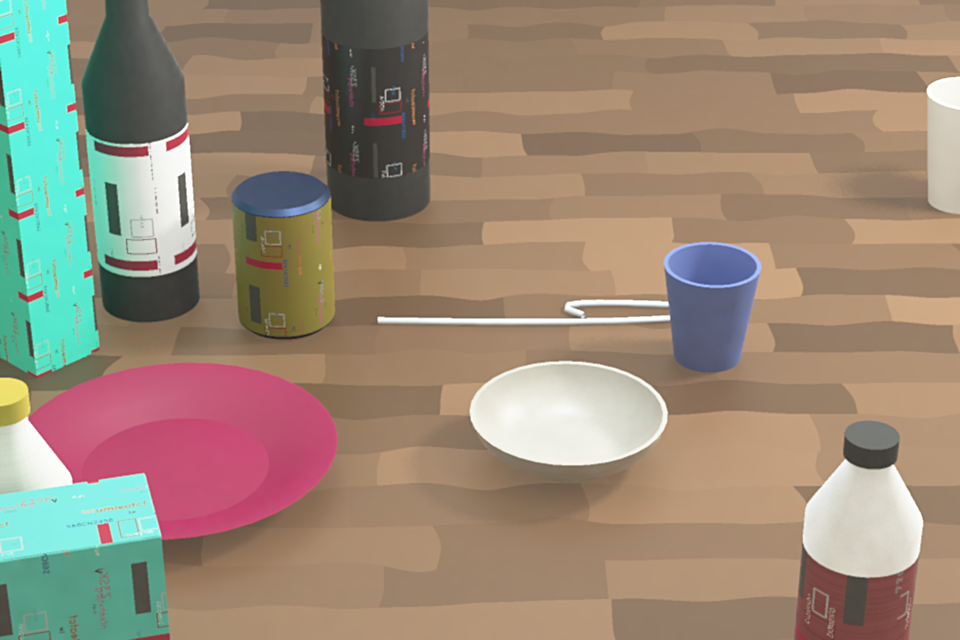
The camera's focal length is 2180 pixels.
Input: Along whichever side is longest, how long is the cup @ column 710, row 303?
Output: 0.1 metres
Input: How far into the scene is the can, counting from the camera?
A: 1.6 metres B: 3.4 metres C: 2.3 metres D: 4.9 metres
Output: A
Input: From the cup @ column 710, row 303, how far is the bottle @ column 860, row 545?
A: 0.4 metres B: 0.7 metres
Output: A
